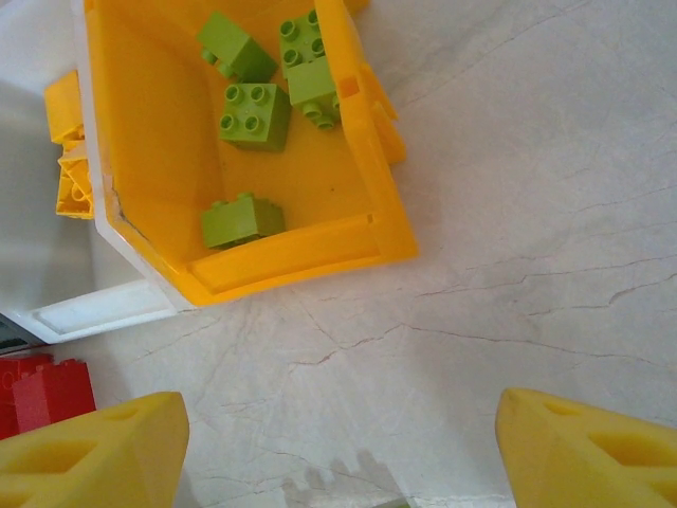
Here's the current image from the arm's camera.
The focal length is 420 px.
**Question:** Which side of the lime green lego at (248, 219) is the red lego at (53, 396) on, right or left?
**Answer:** Left

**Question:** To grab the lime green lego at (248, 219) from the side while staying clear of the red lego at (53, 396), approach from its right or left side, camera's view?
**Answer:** Right

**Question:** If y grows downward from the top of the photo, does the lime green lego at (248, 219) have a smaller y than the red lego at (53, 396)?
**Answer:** Yes

